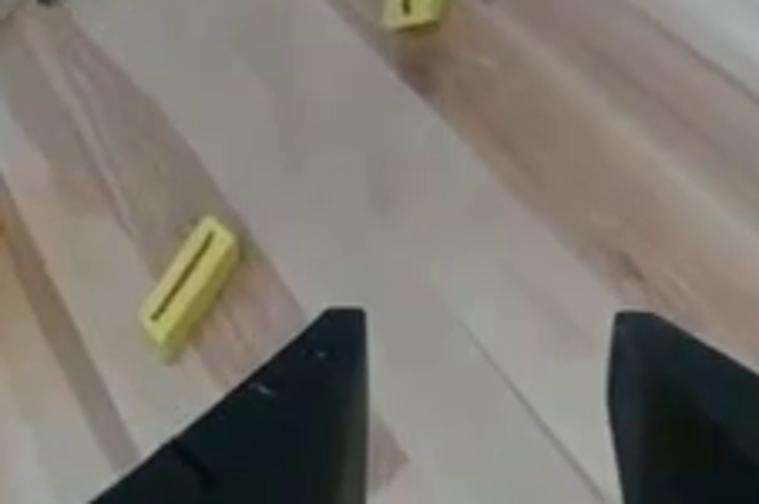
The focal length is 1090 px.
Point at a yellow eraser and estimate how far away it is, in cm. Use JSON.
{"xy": [203, 263], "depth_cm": 44.0}
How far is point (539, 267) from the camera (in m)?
0.37
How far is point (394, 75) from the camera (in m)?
0.44
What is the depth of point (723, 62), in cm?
36.2
